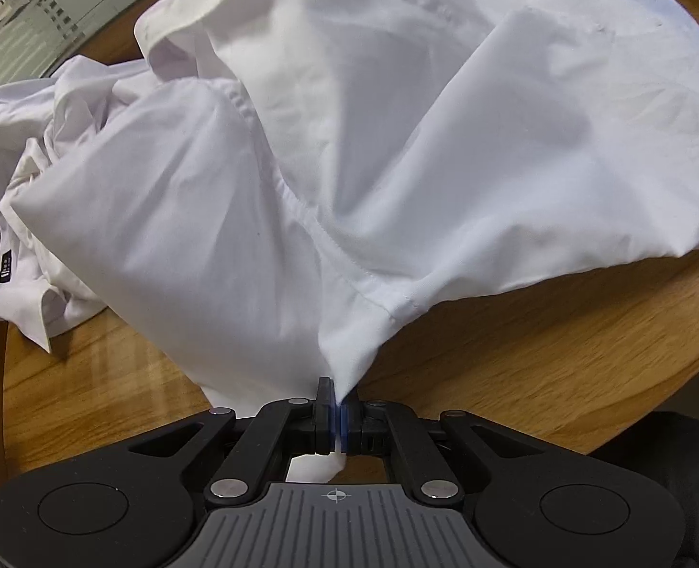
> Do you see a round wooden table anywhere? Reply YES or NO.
YES.
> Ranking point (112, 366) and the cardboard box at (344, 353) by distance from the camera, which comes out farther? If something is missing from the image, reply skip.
skip
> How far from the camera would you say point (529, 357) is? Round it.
15 centimetres.
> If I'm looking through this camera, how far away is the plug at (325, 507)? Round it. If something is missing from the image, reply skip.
skip
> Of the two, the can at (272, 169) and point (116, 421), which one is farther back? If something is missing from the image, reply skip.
skip
